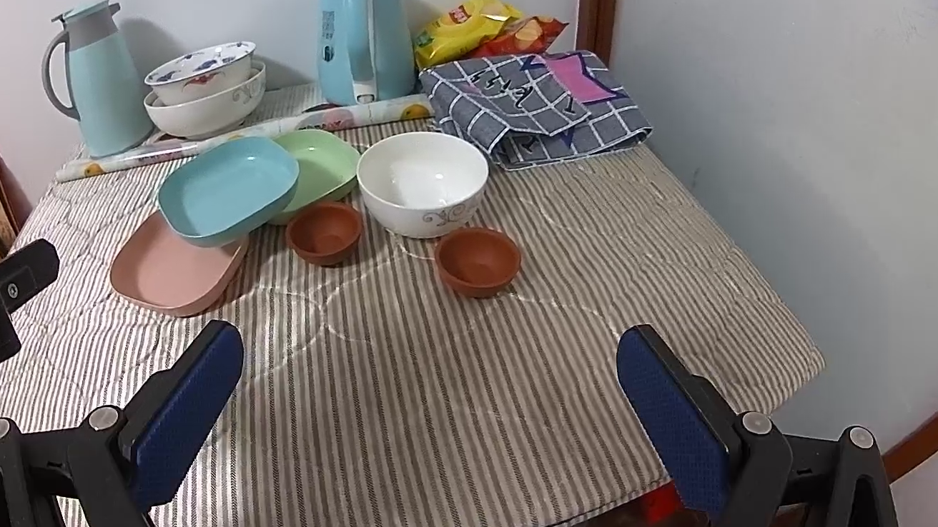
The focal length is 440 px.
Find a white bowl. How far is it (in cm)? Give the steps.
Pixel: (420, 181)
Edge pixels: (359, 185), (485, 185)
Apparent span = 485 - 359 = 126 px
Real span ≈ 11.7 cm
Distance from the camera = focal length * real span / apparent span = 440 * 11.7 / 126 = 40.9 cm
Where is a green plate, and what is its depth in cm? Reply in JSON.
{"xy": [328, 162], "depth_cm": 51.2}
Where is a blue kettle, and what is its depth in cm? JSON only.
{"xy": [364, 36], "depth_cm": 50.8}
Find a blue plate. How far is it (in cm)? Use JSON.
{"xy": [237, 185], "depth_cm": 43.2}
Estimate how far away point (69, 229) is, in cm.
43.6
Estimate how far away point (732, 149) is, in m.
0.51
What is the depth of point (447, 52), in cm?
64.4
